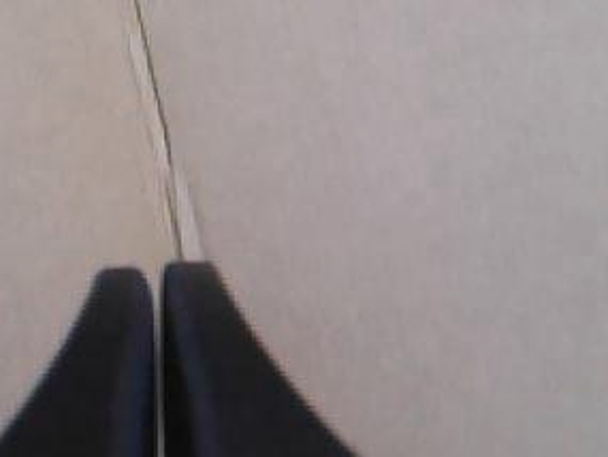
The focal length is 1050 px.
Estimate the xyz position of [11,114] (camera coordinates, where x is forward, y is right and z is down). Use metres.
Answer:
(0.244, -0.069, -0.026)

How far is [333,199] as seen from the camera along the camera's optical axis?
27.1 centimetres

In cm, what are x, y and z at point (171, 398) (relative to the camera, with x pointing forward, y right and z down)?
(9.9, -1.2, 1.5)

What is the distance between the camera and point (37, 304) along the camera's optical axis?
9.49 inches

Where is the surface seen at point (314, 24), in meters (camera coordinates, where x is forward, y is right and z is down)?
(0.273, 0.003, -0.053)

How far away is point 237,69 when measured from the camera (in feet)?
0.891

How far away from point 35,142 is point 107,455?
17.7 centimetres

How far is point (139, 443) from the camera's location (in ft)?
0.280

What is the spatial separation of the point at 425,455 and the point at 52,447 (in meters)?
0.195

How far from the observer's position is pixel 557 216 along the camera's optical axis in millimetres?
273

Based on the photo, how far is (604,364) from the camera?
27.1 centimetres

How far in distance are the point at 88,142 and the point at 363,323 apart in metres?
0.080

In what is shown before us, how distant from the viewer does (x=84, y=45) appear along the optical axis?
0.259 m

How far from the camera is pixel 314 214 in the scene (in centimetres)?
27.0

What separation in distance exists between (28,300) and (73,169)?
3.3cm

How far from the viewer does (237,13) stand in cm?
27.3

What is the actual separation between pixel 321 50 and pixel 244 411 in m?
0.194
